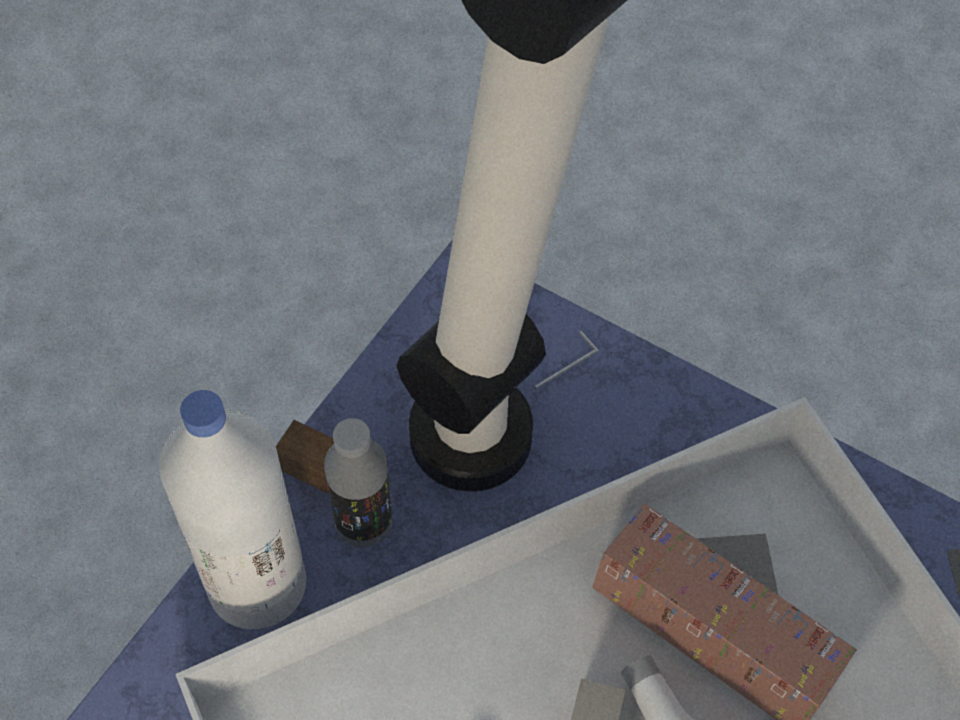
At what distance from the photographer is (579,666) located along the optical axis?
1.211 m

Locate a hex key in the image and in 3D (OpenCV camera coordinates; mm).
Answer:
(572, 364), at (90, 4, 1372)

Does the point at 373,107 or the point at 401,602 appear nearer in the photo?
the point at 401,602

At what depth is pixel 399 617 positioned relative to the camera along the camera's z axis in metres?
1.233

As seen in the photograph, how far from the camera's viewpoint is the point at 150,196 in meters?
2.348

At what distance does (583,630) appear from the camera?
122.8 cm

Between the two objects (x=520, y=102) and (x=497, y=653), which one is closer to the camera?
(x=520, y=102)

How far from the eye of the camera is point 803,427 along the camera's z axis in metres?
1.287

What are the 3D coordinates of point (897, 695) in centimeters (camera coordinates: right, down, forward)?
(35.7, 28.7, 120.0)

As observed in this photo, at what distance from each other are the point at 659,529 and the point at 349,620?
0.275 m

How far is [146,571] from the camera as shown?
1.991 metres

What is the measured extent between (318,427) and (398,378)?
0.093 m

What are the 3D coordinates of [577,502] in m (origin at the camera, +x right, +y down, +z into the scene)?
(0.084, 0.123, 1.214)

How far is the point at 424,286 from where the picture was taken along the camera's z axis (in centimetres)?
142.4

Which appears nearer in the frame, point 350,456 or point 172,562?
point 350,456

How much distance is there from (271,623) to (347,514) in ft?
0.388

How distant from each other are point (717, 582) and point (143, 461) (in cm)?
114.7

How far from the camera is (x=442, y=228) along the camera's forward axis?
2.318m
